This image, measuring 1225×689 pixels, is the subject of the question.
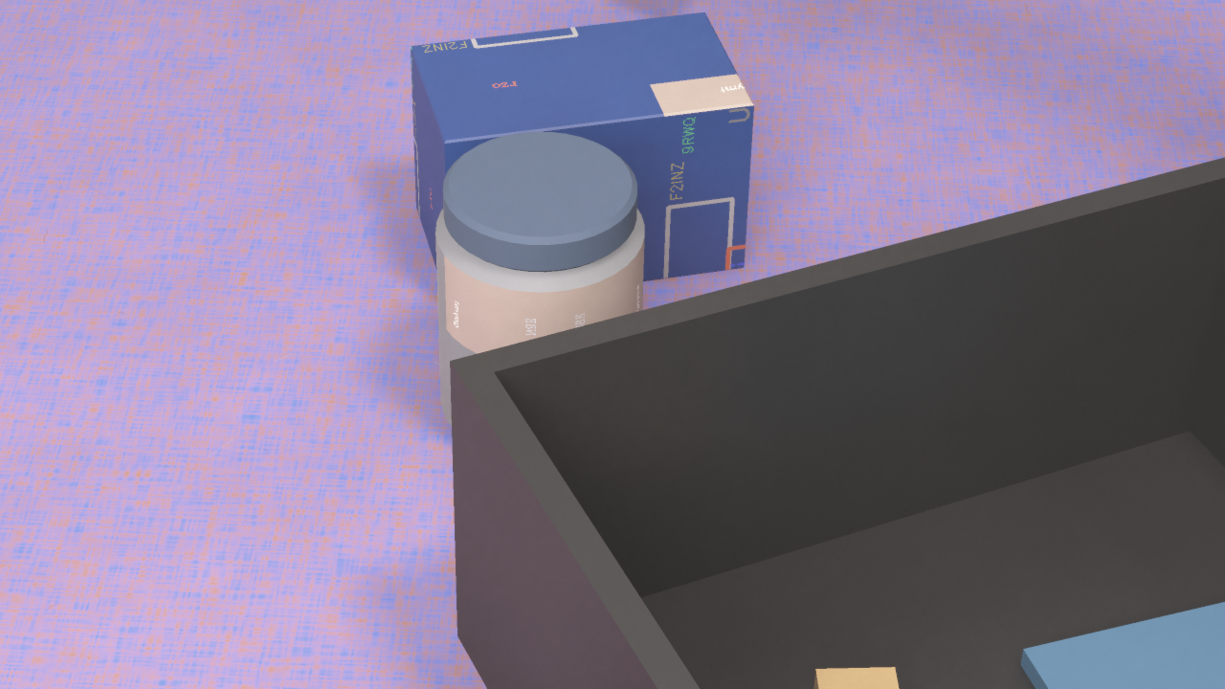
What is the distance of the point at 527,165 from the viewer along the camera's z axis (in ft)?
2.986

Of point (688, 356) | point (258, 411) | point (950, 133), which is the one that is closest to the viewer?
point (688, 356)

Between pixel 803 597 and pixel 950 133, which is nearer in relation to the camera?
pixel 803 597

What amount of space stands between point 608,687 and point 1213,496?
0.985ft

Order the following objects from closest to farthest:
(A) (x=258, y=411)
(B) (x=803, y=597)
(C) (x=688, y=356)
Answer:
(C) (x=688, y=356), (B) (x=803, y=597), (A) (x=258, y=411)

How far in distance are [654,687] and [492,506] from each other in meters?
0.120

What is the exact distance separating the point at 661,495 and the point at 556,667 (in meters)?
0.103

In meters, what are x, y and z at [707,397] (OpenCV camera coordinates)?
(0.031, 0.017, 0.839)

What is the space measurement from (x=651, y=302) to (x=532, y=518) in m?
0.274

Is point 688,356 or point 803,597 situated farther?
point 803,597

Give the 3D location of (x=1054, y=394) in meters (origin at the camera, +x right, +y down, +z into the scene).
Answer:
(0.157, 0.018, 0.912)

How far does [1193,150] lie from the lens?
43.71 inches

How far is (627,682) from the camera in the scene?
71.1 centimetres

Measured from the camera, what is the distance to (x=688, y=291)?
1.025 m

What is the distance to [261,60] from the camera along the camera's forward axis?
115.3cm

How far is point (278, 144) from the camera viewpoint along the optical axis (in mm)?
1101

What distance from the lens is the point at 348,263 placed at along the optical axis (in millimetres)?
1035

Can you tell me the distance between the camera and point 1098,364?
91.2 centimetres

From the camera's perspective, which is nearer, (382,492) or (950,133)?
(382,492)

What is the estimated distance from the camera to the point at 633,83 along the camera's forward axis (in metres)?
0.997

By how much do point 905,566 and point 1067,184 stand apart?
0.843ft

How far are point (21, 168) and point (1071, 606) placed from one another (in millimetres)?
483

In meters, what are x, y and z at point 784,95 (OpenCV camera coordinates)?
(0.076, -0.111, 1.139)
